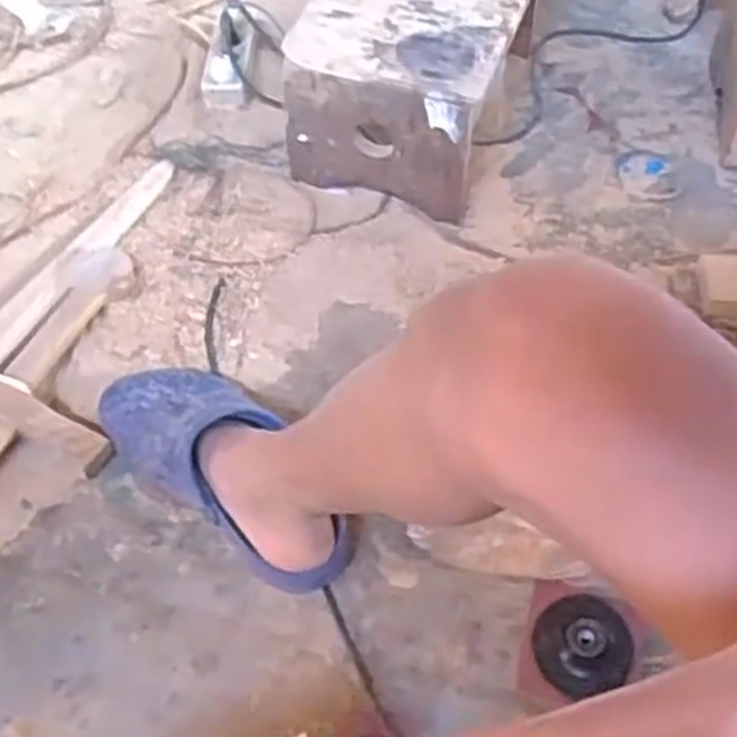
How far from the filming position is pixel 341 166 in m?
1.066

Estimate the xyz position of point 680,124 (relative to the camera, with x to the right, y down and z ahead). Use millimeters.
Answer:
(438, -343, 1198)

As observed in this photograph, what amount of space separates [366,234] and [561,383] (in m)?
0.792

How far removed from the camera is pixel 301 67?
96.3 centimetres

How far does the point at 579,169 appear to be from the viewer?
3.738ft

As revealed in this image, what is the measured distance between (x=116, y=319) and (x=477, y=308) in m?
0.703

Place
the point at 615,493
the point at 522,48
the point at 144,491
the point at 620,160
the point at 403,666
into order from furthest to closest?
1. the point at 522,48
2. the point at 620,160
3. the point at 144,491
4. the point at 403,666
5. the point at 615,493

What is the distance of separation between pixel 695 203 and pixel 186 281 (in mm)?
637

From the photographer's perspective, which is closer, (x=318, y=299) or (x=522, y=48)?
(x=318, y=299)

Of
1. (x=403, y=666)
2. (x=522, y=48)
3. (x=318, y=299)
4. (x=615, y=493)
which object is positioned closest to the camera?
(x=615, y=493)

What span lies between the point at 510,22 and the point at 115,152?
51.4cm

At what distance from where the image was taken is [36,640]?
0.774 metres

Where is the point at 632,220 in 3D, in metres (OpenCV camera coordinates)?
(0.330, -0.185, 1.081)

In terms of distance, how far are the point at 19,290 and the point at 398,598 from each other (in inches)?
20.24

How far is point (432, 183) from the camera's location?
103.3cm

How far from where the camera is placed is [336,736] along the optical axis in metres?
0.730

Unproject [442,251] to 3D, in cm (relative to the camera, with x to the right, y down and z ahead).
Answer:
(8.8, -13.9, 104.6)

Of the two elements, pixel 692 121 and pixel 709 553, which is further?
pixel 692 121

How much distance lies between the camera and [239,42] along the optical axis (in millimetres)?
1213

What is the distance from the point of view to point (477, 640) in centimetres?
77.2

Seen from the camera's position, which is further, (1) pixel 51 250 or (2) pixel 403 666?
(1) pixel 51 250

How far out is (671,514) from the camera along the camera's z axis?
0.290 m

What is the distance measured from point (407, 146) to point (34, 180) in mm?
463
